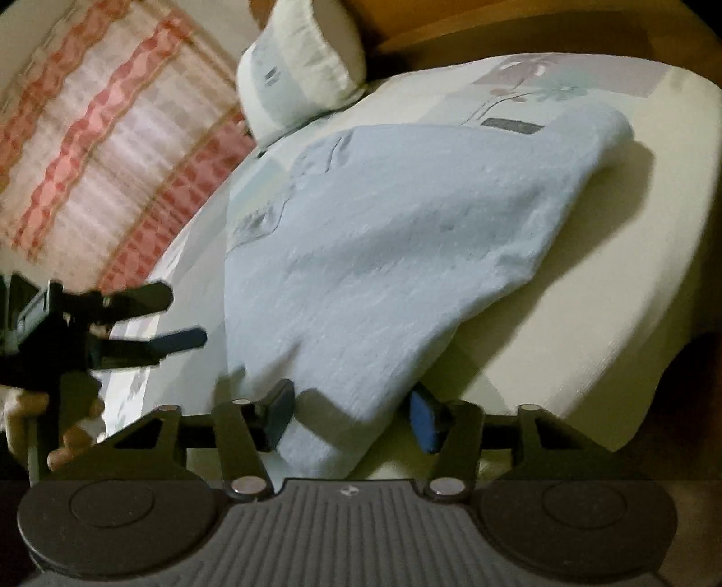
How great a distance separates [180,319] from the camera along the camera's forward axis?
40.8 cm

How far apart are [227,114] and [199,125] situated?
21.7 centimetres

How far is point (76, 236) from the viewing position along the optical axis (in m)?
1.963

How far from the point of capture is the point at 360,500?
2.21 inches

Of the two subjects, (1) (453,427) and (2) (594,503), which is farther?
(1) (453,427)

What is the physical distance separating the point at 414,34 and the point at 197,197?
224.7 cm

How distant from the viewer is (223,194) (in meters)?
0.879

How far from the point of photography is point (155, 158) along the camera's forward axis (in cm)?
196.4

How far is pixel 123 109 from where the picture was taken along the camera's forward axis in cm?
168.4

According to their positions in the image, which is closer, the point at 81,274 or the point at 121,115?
the point at 121,115

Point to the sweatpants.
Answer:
(406, 235)

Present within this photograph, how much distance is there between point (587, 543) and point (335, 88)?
26.87 inches

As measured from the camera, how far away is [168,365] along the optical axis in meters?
0.336

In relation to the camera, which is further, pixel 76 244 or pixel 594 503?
pixel 76 244

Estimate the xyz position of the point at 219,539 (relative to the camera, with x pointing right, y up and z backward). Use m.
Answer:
(-0.021, -0.038, -0.043)

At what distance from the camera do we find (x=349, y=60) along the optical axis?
19.70 inches

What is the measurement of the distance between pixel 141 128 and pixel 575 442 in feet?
8.844

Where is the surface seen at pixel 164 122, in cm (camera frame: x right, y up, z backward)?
(-133.0, 134.1, -185.6)
